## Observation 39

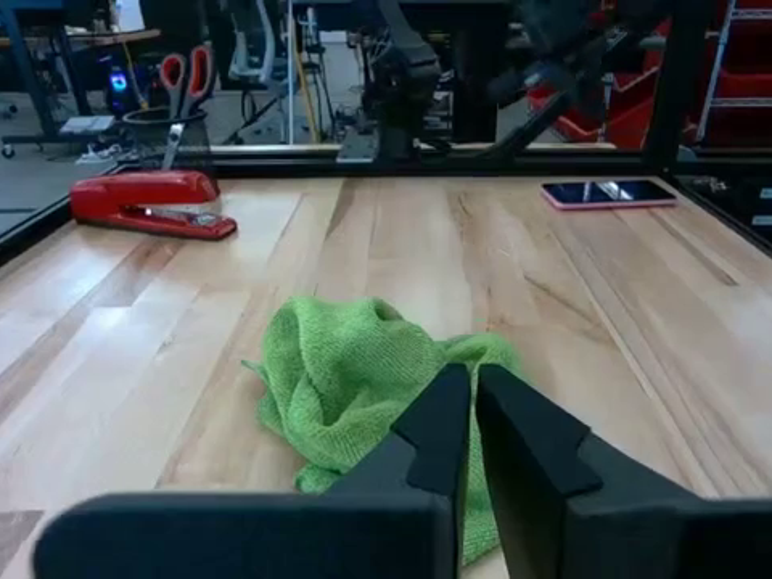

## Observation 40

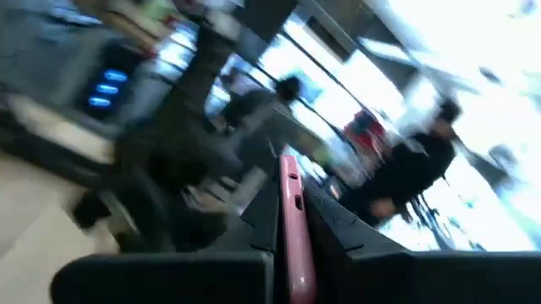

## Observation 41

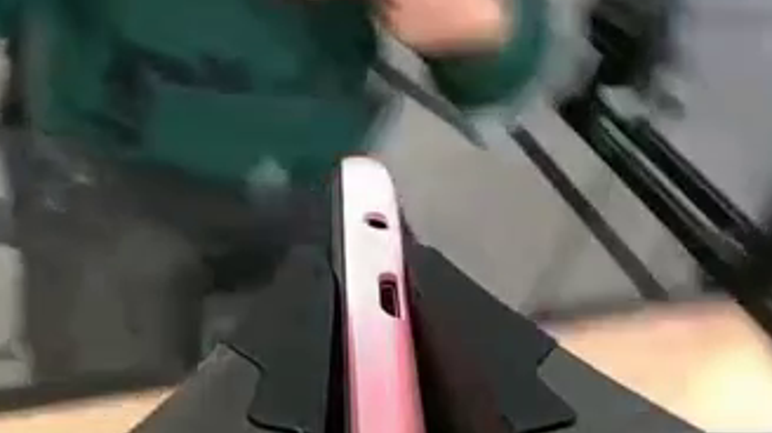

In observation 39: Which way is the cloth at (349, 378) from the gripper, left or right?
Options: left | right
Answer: left
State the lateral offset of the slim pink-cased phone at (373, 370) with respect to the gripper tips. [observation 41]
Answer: left by 3 mm
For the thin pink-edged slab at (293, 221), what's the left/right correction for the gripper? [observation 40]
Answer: left by 3 mm
